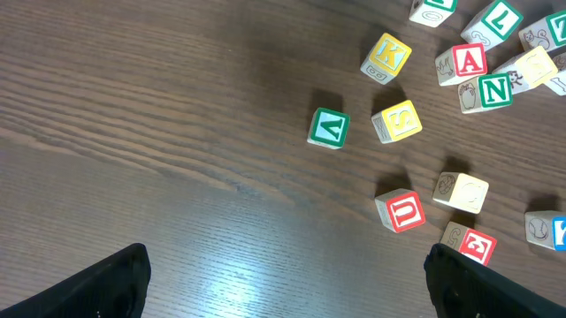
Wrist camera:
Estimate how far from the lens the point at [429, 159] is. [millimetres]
288

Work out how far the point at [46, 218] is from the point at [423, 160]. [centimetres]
38

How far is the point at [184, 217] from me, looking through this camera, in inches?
11

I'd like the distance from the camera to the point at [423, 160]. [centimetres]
29

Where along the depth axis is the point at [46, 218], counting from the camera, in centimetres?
28

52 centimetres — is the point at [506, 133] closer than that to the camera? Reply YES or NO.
YES.

